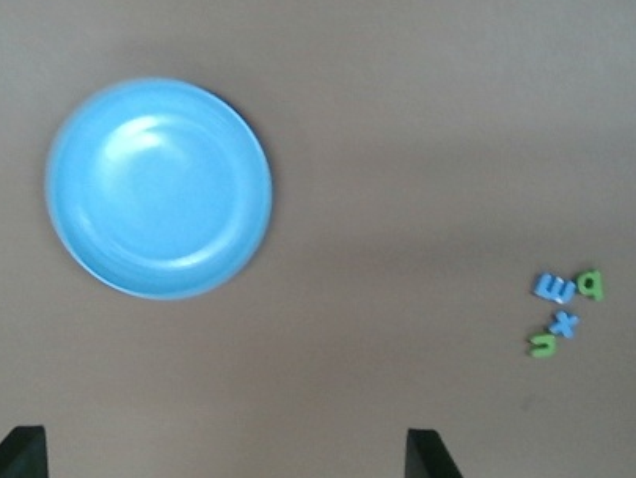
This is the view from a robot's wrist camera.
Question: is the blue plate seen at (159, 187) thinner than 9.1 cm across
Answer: no

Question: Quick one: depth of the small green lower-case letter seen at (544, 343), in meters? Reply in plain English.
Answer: From where the picture was taken, the small green lower-case letter seen at (544, 343) is about 0.628 m away.

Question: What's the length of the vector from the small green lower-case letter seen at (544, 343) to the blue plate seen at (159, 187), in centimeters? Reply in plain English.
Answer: The distance separating the small green lower-case letter seen at (544, 343) and the blue plate seen at (159, 187) is roughly 42.2 cm.

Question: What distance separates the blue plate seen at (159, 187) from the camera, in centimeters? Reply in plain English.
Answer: The blue plate seen at (159, 187) is at a depth of 57.2 cm.

